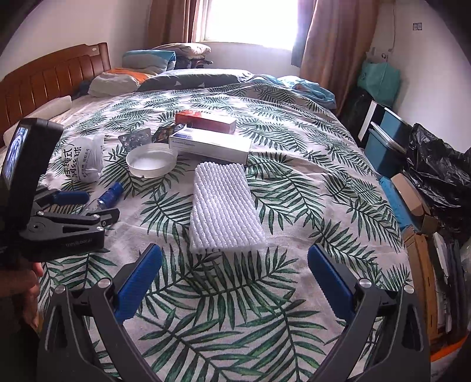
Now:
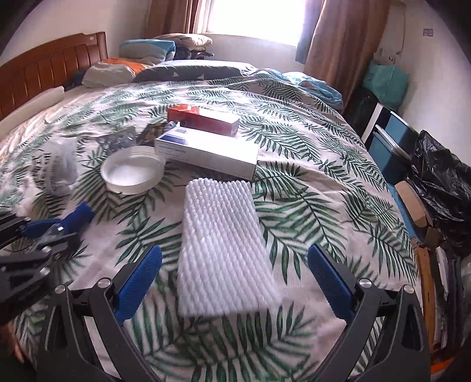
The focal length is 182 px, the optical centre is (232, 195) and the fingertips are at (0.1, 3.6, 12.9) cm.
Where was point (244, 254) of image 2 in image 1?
[238, 210]
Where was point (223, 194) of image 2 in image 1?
[222, 172]
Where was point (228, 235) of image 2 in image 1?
[227, 198]
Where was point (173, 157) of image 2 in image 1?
[184, 150]
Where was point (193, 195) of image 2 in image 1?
[200, 173]
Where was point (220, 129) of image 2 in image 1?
[220, 128]
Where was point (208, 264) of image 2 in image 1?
[212, 215]
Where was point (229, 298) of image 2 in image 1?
[227, 237]
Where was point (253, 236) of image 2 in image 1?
[245, 199]
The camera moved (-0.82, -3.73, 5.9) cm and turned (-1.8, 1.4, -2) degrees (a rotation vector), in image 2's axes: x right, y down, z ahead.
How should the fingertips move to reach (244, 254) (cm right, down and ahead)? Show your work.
Same point in image 1: (238, 210)
Lens distortion: small
Corrected for the turn = (238, 210) rotated by (1.8, -1.4, 2) degrees = (233, 204)
Parallax in y = 204 − 254 = -50 px
Pixels from centre = 204 − 195 = 9 px
Depth = (focal length × move down − pixels from centre × move ahead) / parallax = (182 × (-3.73) − 9 × 5.9) / (-50) = (-678.86 − 53.1) / (-50) = -731.96 / (-50) = 14.6 cm
Right of the camera ≈ 0.9 cm
Down from the camera ≈ 4.9 cm
Offset = (right, down, depth) − fingertips = (0.9, 4.9, 14.6) − (0.1, 3.6, 12.9) = (0.8, 1.3, 1.7) cm
Between the fingers? maybe
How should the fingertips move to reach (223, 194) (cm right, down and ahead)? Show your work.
Same point in image 1: (222, 172)
Lens distortion: small
Corrected for the turn = (222, 172) rotated by (1.8, -1.4, 2) degrees = (218, 166)
Parallax in y = 166 − 194 = -28 px
Pixels from centre = 166 − 195 = -29 px
Depth = (focal length × move down − pixels from centre × move ahead) / parallax = (182 × (-3.73) − (-29) × 5.9) / (-28) = (-678.86 − (-171.1)) / (-28) = -507.76 / (-28) = 18.1 cm
Right of the camera = (x − centre x) × depth / focal length = (223 − 232) × 18.1 / 182 = -0.9 cm
Down from the camera = (y − centre y) × depth / focal length = (194 − 195) × 18.1 / 182 = -0.1 cm
Offset = (right, down, depth) − fingertips = (-0.9, -0.1, 18.1) − (0.1, 3.6, 12.9) = (-1.0, -3.7, 5.2) cm
Between the fingers? no
